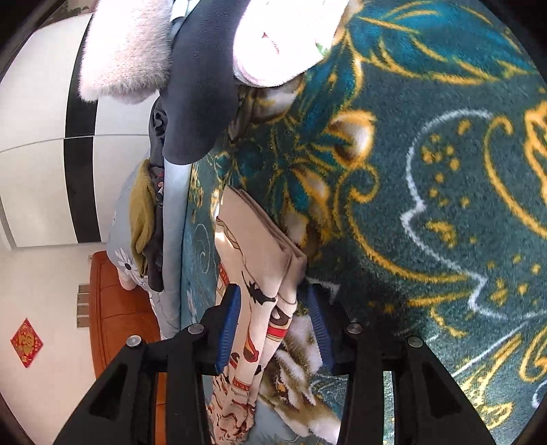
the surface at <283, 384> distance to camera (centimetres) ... 15.7
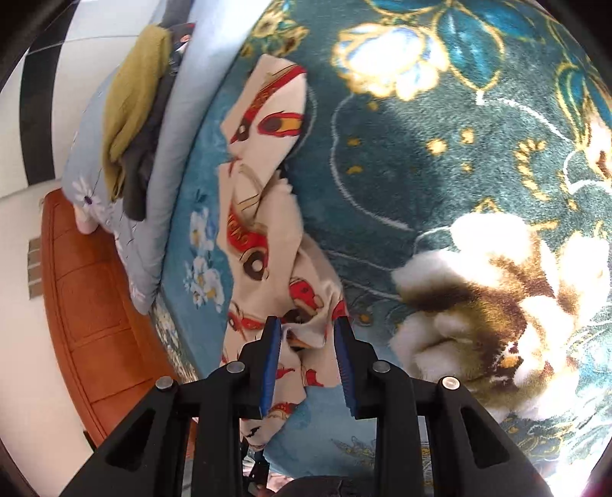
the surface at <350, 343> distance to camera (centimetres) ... 9.5
